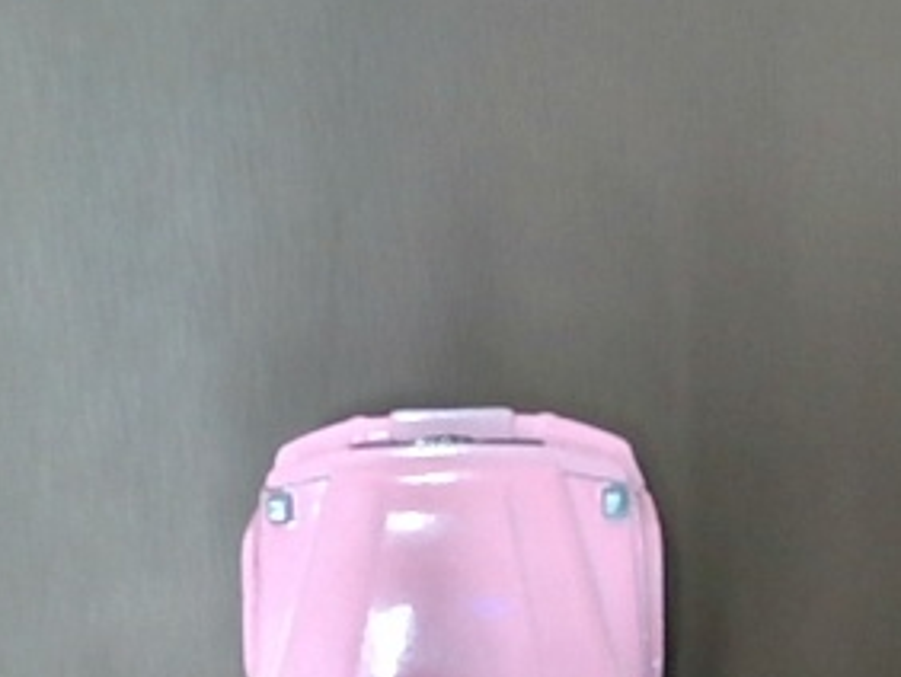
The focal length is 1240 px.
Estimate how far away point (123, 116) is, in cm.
15.9
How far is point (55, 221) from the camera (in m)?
0.159
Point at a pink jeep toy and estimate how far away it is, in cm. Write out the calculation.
Pixel: (448, 566)
Opposite edges: (247, 660), (662, 654)
Size in the image = √((662 - 247)² + (660 - 654)²) = 415 px
Real size ≈ 4.9 cm
Depth = focal length × real size / size in the image = 1240 × 4.9 / 415 = 14.6 cm
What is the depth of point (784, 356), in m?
0.167
